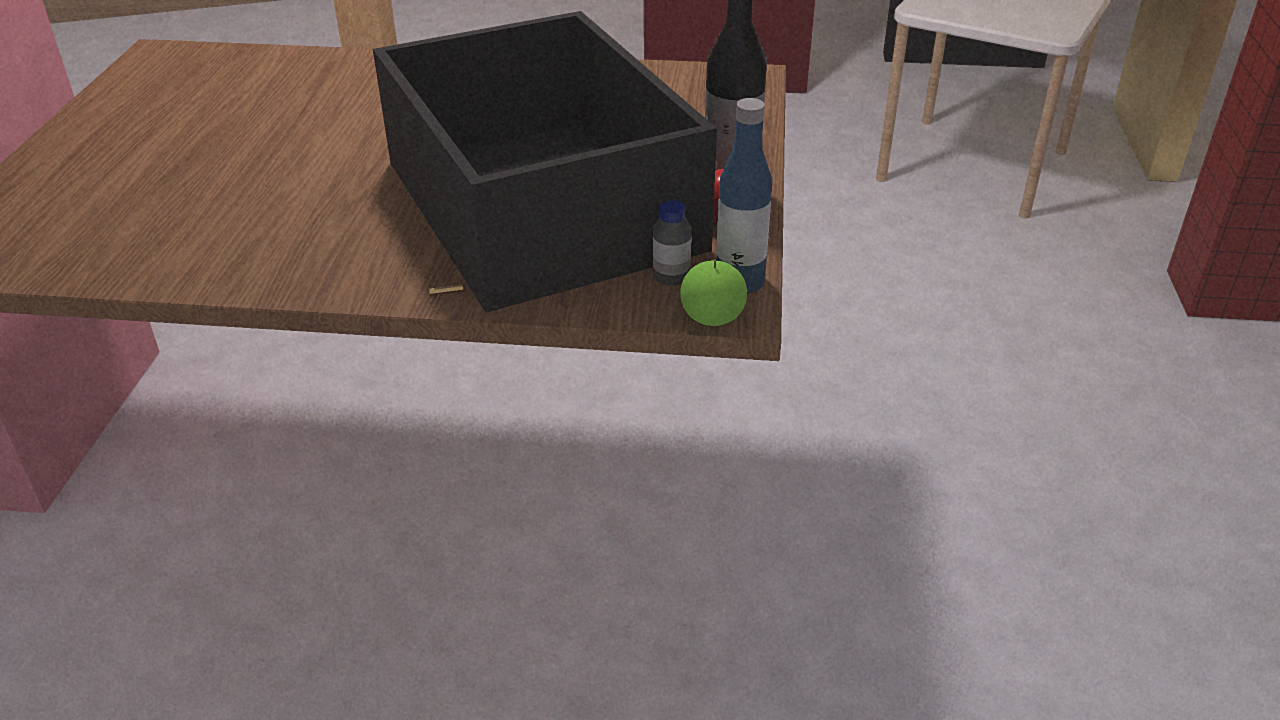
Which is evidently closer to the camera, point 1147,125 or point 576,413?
point 576,413

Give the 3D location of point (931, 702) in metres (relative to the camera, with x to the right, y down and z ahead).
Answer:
(0.450, 0.529, 1.769)

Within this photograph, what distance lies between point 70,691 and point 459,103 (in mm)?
1100

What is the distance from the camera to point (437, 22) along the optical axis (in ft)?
12.793

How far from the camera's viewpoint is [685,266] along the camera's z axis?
4.498ft

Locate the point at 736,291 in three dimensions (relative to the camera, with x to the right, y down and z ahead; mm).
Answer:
(108, -76, 1277)

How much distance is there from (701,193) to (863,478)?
950 mm

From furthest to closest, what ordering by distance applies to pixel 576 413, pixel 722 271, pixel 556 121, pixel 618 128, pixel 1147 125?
1. pixel 1147 125
2. pixel 576 413
3. pixel 556 121
4. pixel 618 128
5. pixel 722 271

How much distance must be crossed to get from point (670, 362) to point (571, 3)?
205.5 centimetres

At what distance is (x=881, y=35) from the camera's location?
12.458 ft

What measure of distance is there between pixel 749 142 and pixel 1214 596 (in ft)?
4.120

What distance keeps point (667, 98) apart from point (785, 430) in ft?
3.305

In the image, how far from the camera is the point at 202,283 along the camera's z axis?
4.553 ft

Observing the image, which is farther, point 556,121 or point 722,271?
point 556,121

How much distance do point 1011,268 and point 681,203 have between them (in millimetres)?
1597

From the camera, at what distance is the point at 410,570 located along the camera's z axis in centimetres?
198.3

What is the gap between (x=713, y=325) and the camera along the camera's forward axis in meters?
1.301

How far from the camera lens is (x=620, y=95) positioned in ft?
5.038

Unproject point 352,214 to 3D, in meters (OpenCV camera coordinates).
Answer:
(-0.380, -0.192, 1.513)

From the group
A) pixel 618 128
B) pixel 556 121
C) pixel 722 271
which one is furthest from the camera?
pixel 556 121

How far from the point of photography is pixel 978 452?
2.211 metres

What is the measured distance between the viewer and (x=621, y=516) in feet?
6.829

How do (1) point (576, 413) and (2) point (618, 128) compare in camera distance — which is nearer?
(2) point (618, 128)
